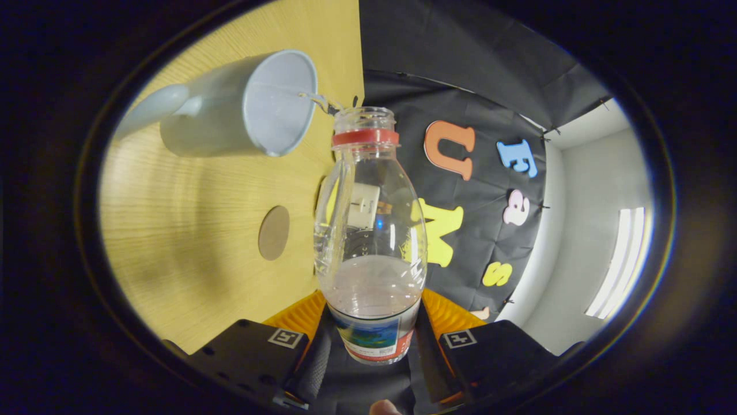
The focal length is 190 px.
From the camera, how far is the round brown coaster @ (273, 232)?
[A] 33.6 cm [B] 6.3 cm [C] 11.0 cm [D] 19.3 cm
A
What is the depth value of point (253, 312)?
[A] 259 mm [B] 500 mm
A
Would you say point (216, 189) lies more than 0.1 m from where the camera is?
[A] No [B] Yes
B
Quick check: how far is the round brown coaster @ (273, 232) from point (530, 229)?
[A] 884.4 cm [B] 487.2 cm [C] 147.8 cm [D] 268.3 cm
C
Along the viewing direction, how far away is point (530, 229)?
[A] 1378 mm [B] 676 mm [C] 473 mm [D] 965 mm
D
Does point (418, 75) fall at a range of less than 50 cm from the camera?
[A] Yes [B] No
B
